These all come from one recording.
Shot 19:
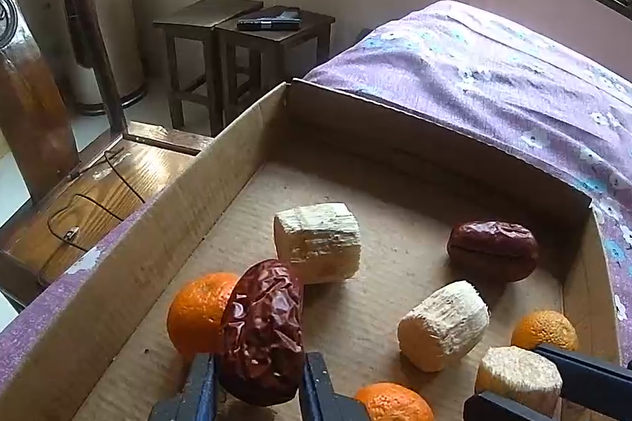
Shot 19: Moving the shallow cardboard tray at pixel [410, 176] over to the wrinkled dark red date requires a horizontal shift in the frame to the left.
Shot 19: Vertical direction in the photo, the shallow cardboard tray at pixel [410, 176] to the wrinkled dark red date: down.
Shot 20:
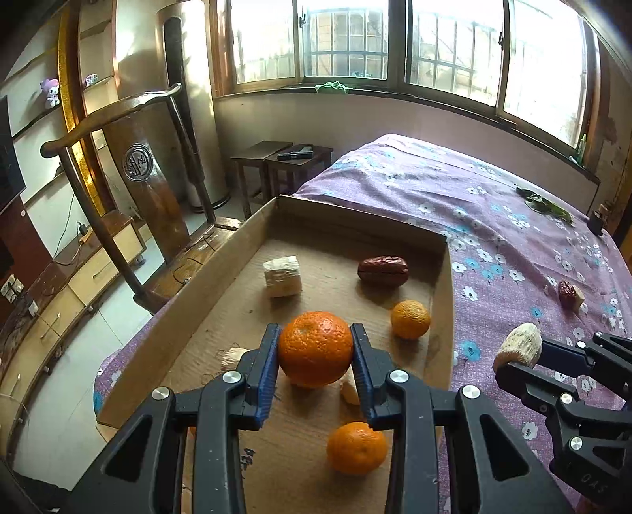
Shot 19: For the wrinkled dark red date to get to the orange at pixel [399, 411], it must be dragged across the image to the right.
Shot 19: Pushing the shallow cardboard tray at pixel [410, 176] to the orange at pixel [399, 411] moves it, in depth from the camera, closer
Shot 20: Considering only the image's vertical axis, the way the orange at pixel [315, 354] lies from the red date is down.
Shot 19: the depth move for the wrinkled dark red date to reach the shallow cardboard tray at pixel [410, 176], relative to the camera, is farther
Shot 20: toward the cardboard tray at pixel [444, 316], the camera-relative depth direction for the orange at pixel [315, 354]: farther
